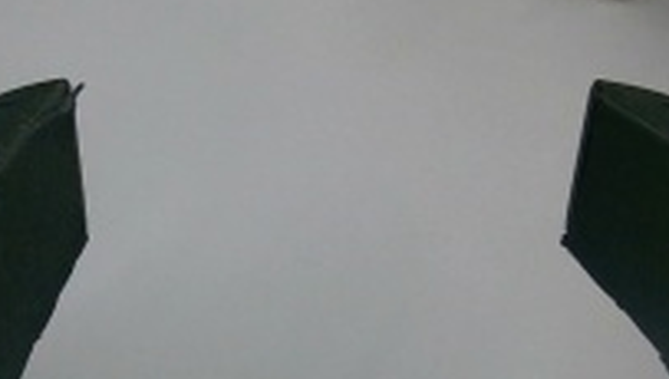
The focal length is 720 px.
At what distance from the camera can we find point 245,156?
0.287 metres

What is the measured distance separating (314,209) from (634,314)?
182 millimetres

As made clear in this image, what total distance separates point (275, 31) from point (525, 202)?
14.6cm

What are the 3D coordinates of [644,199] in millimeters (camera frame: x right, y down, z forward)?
(40, 1, 95)

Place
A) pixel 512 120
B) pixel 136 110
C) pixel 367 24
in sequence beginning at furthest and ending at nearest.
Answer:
pixel 367 24, pixel 512 120, pixel 136 110

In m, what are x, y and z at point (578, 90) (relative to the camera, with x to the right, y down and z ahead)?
(0.116, -0.048, 0.351)

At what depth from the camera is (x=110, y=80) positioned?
0.306 metres

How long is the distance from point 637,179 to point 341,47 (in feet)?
0.864

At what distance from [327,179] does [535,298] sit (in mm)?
89

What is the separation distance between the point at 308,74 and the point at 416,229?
98 millimetres

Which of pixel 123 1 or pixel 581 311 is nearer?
pixel 581 311

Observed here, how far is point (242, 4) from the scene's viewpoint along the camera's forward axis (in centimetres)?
36.1

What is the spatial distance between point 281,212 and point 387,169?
0.167 feet

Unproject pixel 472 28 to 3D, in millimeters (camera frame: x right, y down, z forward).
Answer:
(71, -84, 376)

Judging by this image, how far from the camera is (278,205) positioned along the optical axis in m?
0.271

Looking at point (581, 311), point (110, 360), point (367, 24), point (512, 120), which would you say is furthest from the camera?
point (367, 24)

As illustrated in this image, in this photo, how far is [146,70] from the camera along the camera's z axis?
314 mm

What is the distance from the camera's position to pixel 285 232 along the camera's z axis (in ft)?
0.864

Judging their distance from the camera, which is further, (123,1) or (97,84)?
(123,1)

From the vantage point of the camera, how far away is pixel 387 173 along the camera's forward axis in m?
0.293

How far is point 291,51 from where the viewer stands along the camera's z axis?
34.0cm

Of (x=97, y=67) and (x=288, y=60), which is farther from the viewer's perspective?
(x=288, y=60)

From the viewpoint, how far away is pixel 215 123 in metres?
0.298
